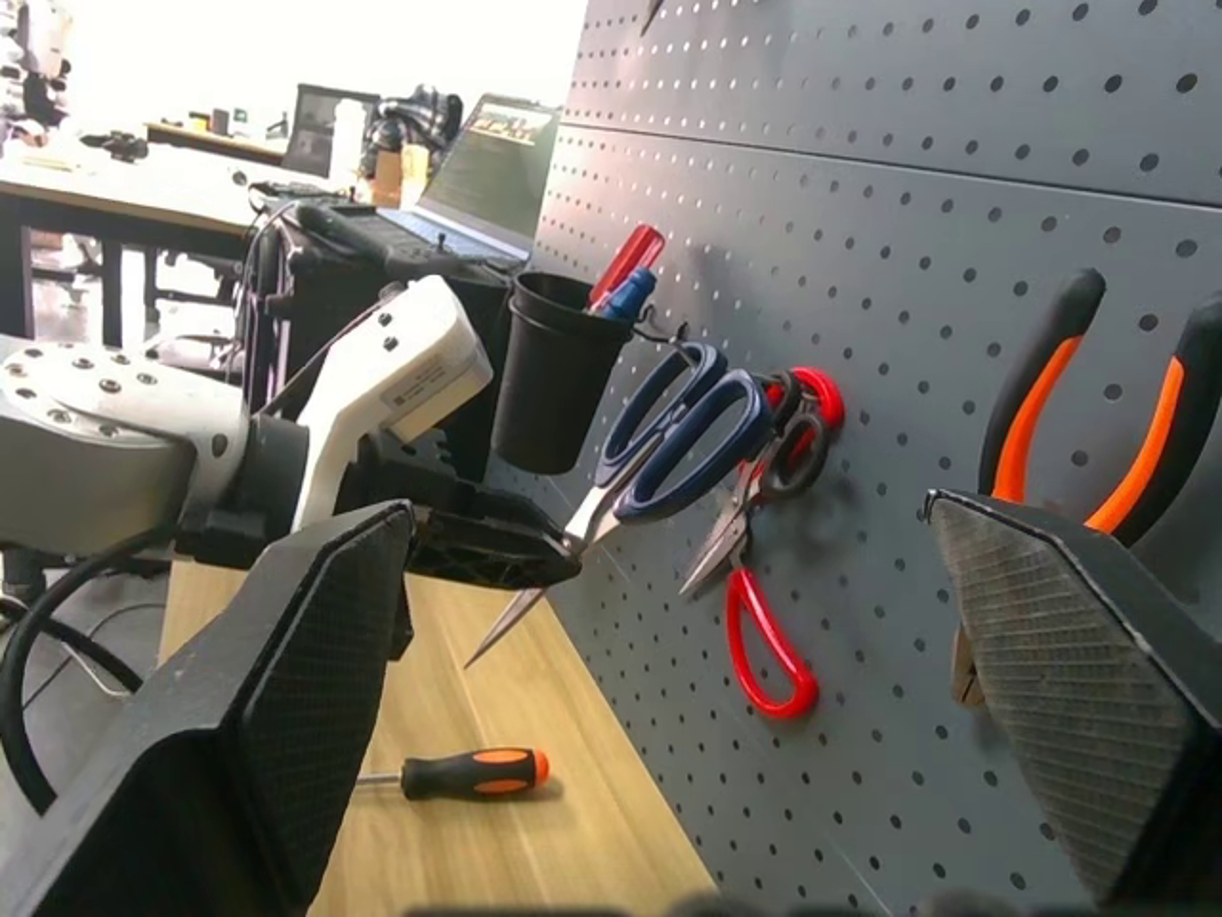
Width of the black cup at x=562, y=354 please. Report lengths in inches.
2.6 in
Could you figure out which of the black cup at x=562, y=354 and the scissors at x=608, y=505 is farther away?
the black cup
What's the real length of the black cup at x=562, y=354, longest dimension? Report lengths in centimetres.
13.3 cm
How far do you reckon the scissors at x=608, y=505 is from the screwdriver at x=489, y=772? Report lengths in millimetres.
209 mm
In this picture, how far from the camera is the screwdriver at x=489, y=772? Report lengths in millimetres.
428 mm
